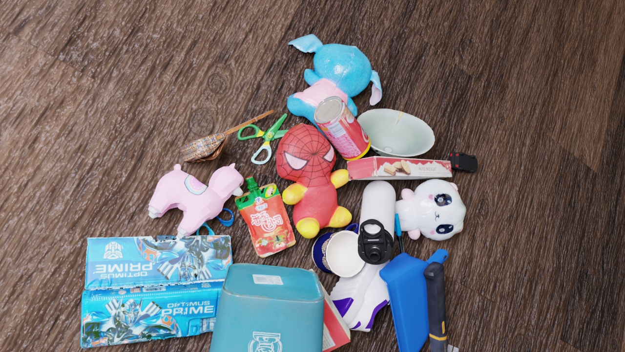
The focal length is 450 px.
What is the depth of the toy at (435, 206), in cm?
98.5
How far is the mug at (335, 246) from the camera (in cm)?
88.1
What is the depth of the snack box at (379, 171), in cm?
93.2
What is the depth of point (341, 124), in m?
0.836
